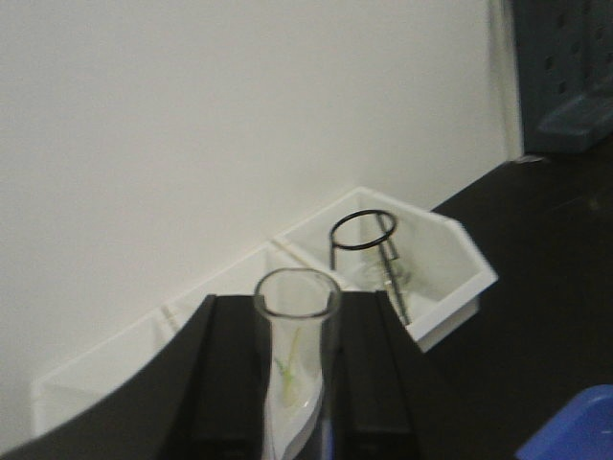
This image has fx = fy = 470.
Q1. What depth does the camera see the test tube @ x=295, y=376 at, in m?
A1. 0.100 m.

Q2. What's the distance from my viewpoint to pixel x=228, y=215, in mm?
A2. 608 mm.

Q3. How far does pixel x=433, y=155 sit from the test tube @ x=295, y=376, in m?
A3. 0.715 m.

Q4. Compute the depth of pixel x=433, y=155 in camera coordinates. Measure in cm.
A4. 76.6 cm.

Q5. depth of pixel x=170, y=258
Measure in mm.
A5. 582 mm.

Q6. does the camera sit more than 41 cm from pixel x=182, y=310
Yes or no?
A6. Yes.

